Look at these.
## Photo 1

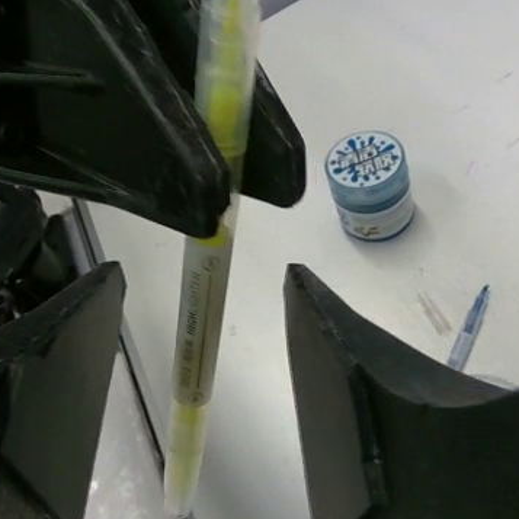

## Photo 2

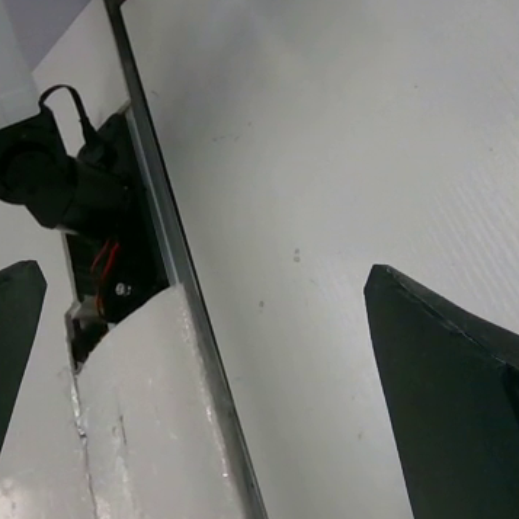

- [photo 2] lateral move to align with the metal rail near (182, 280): left: 2.6 centimeters
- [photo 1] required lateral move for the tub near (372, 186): right
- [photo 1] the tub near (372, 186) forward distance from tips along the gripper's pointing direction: 20.9 centimeters
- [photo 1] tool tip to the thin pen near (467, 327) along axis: 11.4 centimeters
